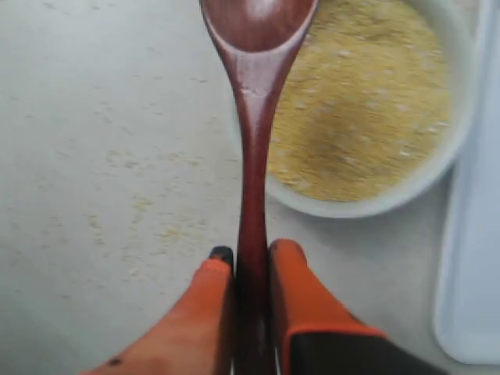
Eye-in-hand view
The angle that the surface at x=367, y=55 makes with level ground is 13 degrees.
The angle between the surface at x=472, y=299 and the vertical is 89 degrees.
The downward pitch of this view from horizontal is 83 degrees.
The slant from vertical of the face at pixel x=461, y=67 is 50 degrees.
